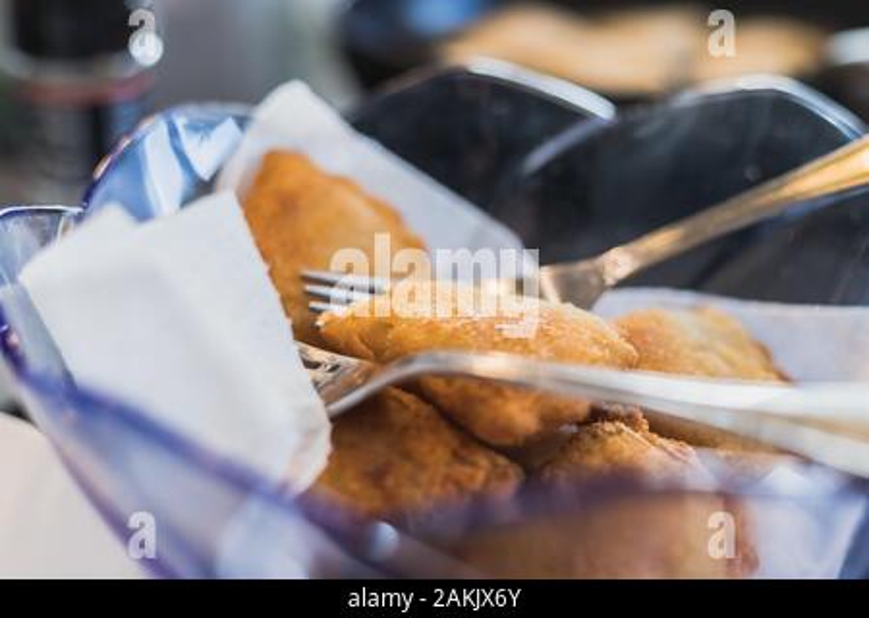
Q: In this picture, how far from the camera is the golden fried crust at x=479, y=333? In centimeters, please.
A: 56.8 cm
Q: Estimate the camera's range to the fork tine at x=346, y=280. In centimeters, please.
A: 63.7 cm
Q: Which has the lower depth value, the white paper napkin at x=362, y=167 or the stack of fried pastries?
A: The stack of fried pastries
Q: Sanity check: how long is the golden fried crust at x=479, y=333 really? In centimeters, please.
A: 8.6 cm
